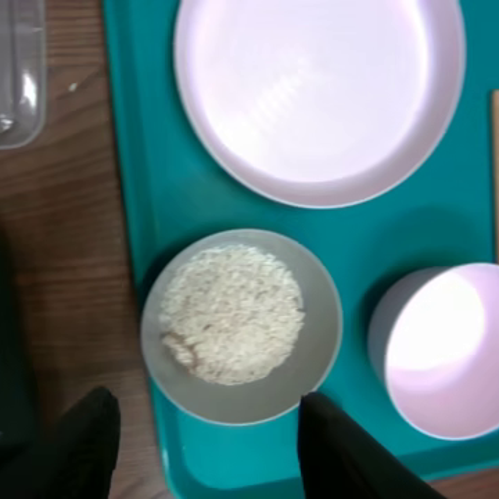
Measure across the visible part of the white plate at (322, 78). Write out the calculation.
Real size ≈ 17.7 cm
Opposite edges: (185, 103), (456, 103)
Size in the image = 456 − 185 = 271 px
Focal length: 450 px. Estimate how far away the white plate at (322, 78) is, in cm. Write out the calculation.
Depth = focal length × real size / size in the image = 450 × 17.7 / 271 = 29.4 cm
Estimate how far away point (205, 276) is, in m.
0.29
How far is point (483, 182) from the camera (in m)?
0.33
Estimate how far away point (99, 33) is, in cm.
27.6
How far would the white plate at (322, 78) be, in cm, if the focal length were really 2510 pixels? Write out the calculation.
Depth = focal length × real size / size in the image = 2510 × 17.7 / 271 = 163.9 cm
